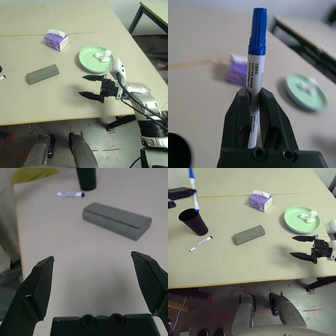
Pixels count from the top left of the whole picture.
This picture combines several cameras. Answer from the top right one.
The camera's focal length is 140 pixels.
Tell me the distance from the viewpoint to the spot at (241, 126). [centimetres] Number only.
7.9

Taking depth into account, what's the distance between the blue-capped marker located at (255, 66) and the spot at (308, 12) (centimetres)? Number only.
171.3

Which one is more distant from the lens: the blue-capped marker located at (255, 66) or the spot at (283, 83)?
spot at (283, 83)

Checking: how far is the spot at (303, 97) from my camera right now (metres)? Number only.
0.533

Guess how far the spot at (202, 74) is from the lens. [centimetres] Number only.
44.1

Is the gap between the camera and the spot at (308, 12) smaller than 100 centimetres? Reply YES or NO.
NO

